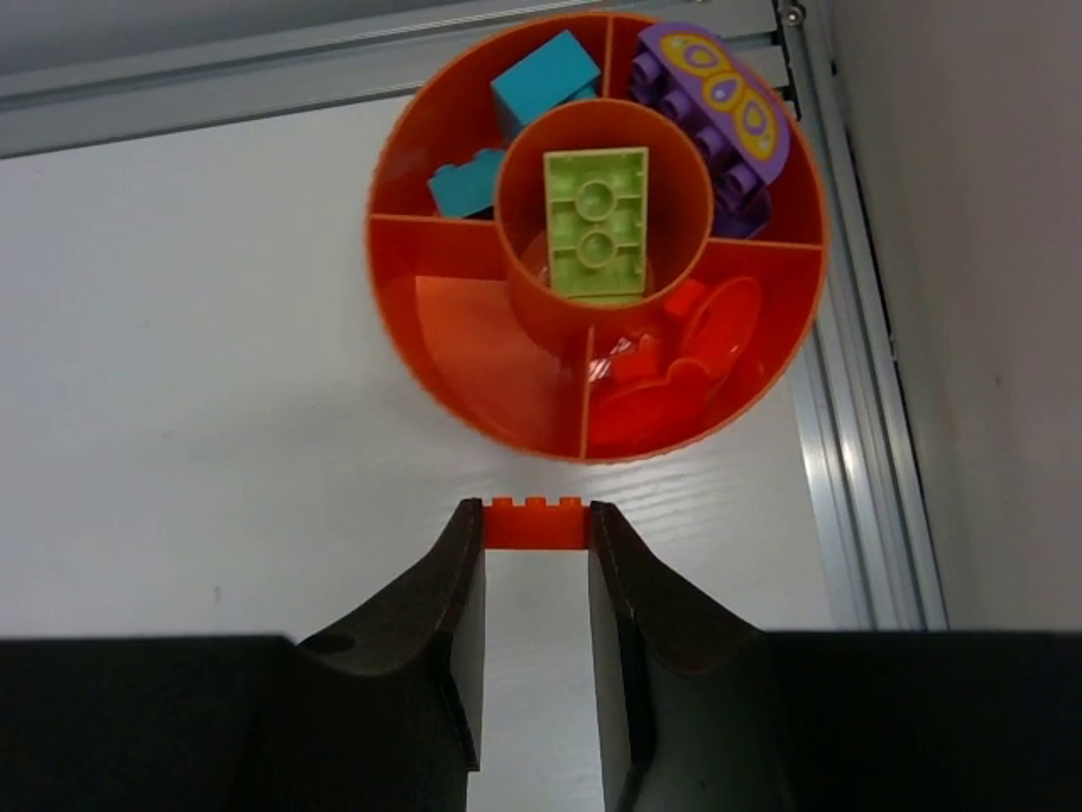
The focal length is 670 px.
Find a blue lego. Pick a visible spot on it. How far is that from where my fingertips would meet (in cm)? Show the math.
Where the fingertips would meet: pixel (540, 511), depth: about 14.9 cm
Blue lego: pixel (558, 75), depth: about 21.9 cm
Forward = object depth - fingertip depth = 21.9 - 14.9 = 7.0 cm
Right of the fingertips: about 0.5 cm
Down from the fingertips: about -13.4 cm
Total distance = sqrt(forward^2 + right^2 + down^2) = sqrt(7.0^2 + 0.5^2 + (-13.4)^2) = 15.1 cm
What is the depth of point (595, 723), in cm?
29.2
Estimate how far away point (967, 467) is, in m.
0.293
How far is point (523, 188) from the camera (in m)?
0.207
